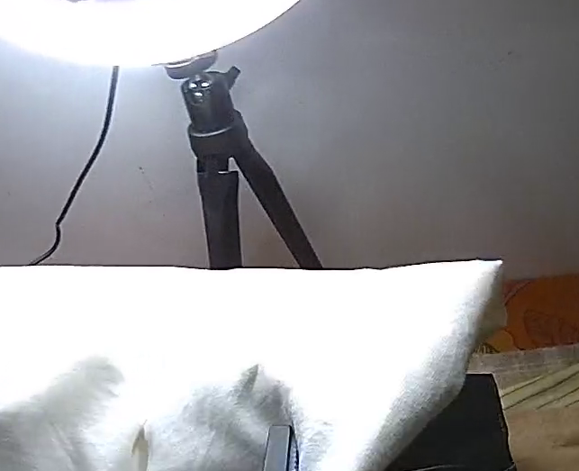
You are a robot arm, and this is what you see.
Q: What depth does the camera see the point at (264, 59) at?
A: About 33.4 cm.
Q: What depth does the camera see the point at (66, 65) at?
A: About 32.7 cm.
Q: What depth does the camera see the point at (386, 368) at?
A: About 11.4 cm.
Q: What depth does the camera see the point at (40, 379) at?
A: About 17.0 cm.
